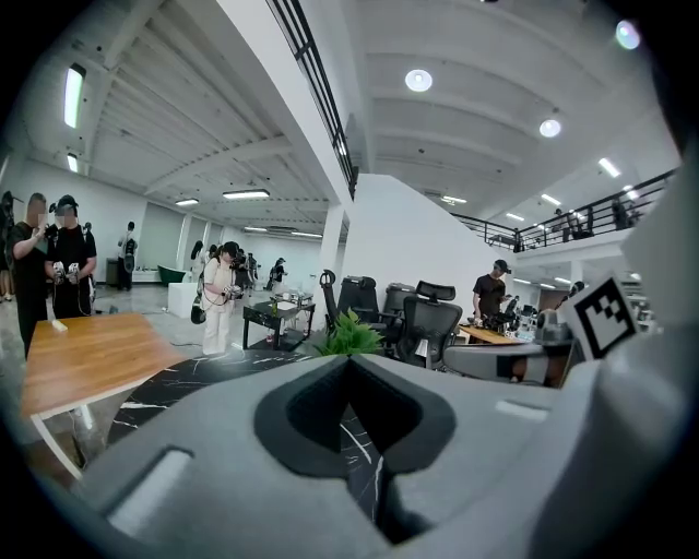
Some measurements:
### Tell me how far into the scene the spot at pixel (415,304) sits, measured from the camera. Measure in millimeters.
1413

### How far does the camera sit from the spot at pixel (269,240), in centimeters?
511.1

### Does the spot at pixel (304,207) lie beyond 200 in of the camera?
No

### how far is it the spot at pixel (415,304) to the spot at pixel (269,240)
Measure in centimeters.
514.9

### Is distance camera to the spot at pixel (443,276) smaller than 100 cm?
No

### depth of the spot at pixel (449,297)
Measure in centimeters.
129.8

